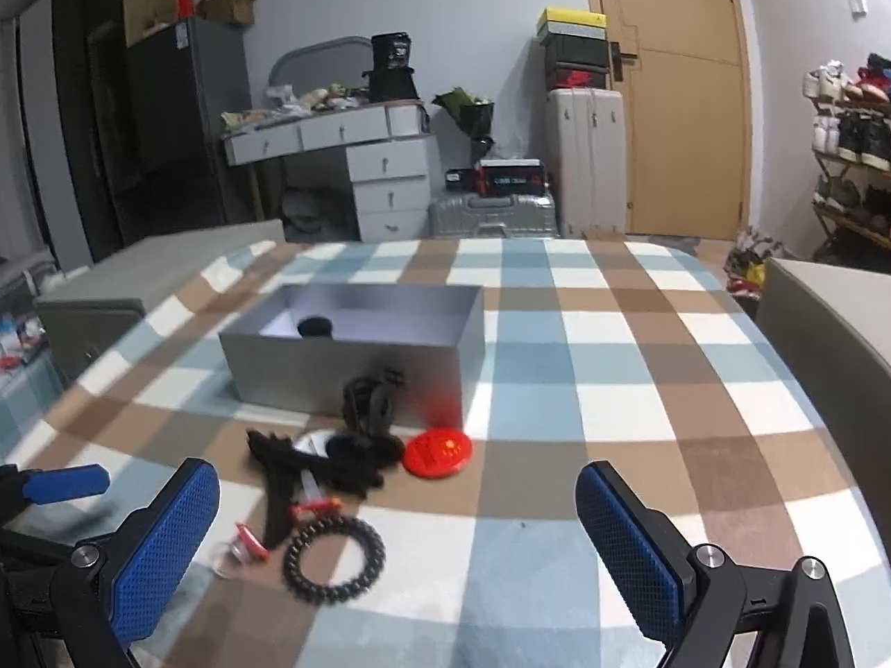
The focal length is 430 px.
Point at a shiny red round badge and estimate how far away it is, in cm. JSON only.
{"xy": [440, 451], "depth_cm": 24.9}
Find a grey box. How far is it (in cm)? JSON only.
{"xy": [267, 366], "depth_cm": 29.8}
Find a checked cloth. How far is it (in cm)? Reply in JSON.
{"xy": [494, 639], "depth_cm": 14.6}
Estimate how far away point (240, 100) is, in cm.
196.7
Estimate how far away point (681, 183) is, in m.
1.802
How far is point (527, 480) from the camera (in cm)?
22.7
